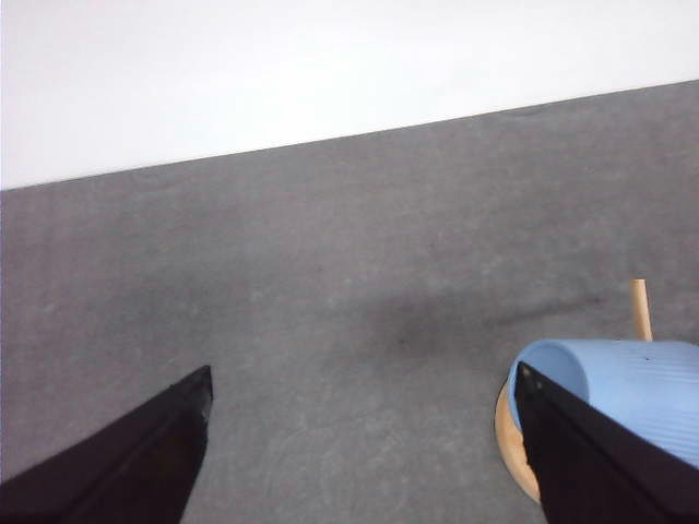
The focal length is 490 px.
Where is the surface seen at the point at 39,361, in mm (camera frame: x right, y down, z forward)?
(-327, 102, 503)

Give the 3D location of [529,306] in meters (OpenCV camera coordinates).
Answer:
(0.185, 0.051, 0.557)

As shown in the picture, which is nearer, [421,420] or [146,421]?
[146,421]

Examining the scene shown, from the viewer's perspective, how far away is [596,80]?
2.282 ft

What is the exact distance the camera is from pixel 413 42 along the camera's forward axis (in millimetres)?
562

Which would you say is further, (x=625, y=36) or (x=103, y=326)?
(x=625, y=36)

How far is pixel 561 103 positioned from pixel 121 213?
601mm

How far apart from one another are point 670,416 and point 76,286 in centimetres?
55.3

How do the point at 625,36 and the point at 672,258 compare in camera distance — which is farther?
the point at 625,36

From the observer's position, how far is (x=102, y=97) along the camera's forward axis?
0.522m

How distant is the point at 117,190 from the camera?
60.3 cm

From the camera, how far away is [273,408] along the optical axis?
492 mm

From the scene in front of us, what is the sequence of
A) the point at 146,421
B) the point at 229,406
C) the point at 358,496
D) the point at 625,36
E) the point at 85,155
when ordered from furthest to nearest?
the point at 625,36 > the point at 85,155 > the point at 229,406 > the point at 358,496 > the point at 146,421

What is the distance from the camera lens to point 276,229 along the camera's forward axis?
23.18 inches

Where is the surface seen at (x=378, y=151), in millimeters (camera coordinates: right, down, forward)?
(19, -145, 651)

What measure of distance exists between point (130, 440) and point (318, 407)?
0.423m

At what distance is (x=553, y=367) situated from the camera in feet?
0.842

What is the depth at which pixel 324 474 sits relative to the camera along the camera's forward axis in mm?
467

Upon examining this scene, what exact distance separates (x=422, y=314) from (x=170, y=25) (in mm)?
384

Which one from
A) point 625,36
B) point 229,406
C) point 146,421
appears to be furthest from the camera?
point 625,36

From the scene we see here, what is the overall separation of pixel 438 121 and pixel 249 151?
0.843 ft

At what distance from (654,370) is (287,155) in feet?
1.641

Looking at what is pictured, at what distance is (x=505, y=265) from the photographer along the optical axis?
58.0cm
